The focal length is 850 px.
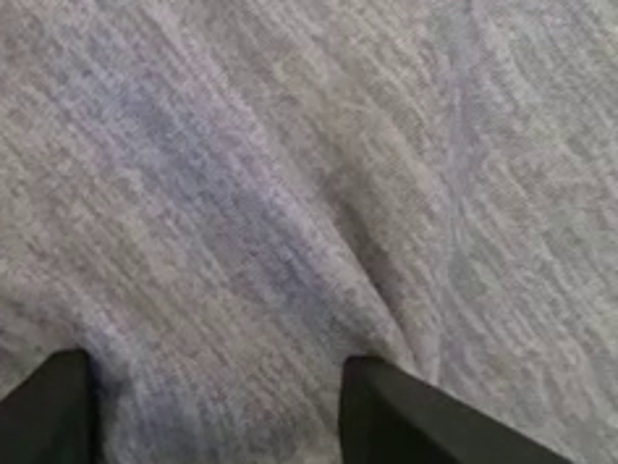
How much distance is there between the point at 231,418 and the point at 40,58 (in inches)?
1.93

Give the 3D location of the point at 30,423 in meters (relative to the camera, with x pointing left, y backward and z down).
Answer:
(0.027, -0.081, 0.019)

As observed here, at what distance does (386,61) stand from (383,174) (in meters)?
0.01

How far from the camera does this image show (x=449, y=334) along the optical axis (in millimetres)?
112

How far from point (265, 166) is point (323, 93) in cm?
1.3

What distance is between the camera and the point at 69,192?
0.328 ft

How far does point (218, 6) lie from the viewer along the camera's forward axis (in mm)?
109

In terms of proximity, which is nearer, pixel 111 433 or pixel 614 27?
pixel 111 433

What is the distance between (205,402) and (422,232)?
0.112 feet

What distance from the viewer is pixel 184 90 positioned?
0.339 feet

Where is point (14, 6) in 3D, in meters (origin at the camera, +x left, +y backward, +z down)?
(0.035, -0.100, -0.027)

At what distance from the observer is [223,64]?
10.8 centimetres

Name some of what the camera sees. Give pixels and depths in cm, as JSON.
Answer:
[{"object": "grey T-shirt", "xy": [218, 415], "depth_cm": 10.0}]

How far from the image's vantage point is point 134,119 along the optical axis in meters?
0.10

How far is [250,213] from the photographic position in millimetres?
105

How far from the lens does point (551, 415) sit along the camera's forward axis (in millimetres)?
115
